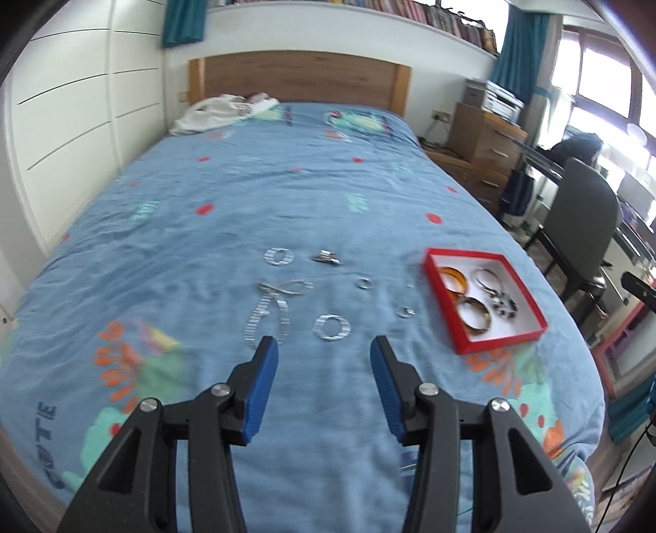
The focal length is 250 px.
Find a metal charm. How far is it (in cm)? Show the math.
Location: (322, 319)
Endpoints: (313, 327), (350, 327)
Span in pixels = 350 - 313 = 37 px
Physical span: about 5.0 cm
Depth = focal length * physical span / span in pixels = 250 * 5.0 / 37 = 33.8 cm
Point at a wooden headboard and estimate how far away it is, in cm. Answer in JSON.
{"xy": [288, 74], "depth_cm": 128.4}
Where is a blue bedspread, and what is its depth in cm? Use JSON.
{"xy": [142, 304], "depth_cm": 31.7}
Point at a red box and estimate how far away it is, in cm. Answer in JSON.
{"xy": [527, 326], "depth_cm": 35.3}
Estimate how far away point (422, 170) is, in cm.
87.1
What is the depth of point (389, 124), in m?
1.23
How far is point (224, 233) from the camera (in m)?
0.44
